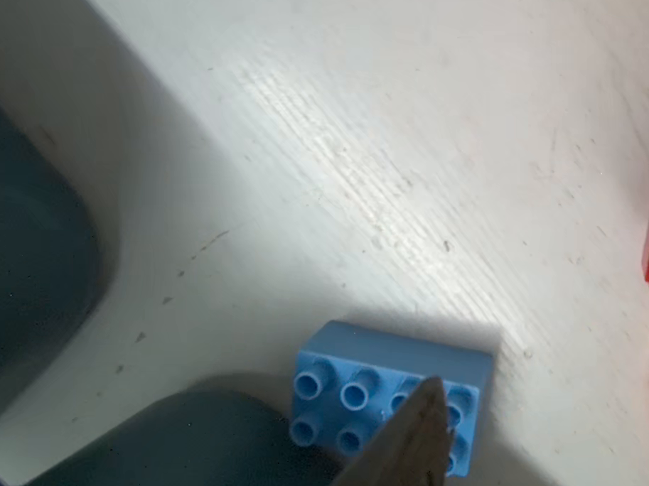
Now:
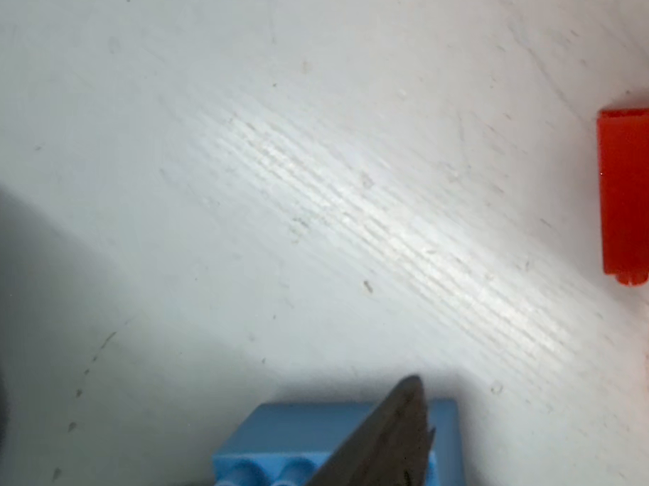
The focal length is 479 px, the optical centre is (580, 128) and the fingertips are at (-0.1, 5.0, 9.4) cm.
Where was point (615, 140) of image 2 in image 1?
out of view
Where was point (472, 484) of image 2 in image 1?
[488, 428]
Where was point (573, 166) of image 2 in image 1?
[633, 192]
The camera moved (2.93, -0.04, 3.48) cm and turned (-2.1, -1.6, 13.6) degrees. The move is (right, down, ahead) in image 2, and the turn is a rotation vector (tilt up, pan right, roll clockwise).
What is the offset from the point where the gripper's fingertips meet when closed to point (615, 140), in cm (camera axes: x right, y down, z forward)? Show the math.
Match in image 1: out of view, so can't triangulate
Depth ≈ 11.7 cm
Right of the camera = (x − centre x) × depth / focal length = (615 − 580) × 11.7 / 479 = 0.9 cm
Down from the camera = (y − centre y) × depth / focal length = (140 − 128) × 11.7 / 479 = 0.3 cm
From the fingertips = (right, down, depth) − fingertips = (0.9, 0.3, 11.7) − (-0.1, 5.0, 9.4) = (1.0, -4.7, 2.3) cm
Is that point where the fingertips would close? no
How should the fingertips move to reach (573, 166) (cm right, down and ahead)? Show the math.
Match in image 1: (633, 192)
Lens distortion: small
Without the rotation = (633, 192) rotated by (2.1, 1.6, -13.6) degrees = (658, 159)
Parallax in x = 658 − 573 = 85 px
Pixels from centre = 658 − 580 = 78 px
Depth = (focal length × move right − pixels from centre × move ahead) / parallax = (479 × 2.93 − 78 × 3.48) / 85 = (1403.47 − 271.44) / 85 = 1132.03 / 85 = 13.3 cm
Right of the camera = (x − centre x) × depth / focal length = (573 − 580) × 13.3 / 479 = -0.2 cm
Down from the camera = (y − centre y) × depth / focal length = (166 − 128) × 13.3 / 479 = 1.1 cm
From the fingertips = (right, down, depth) − fingertips = (-0.2, 1.1, 13.3) − (-0.1, 5.0, 9.4) = (-0.1, -3.9, 3.9) cm
Is that point where the fingertips would close? no
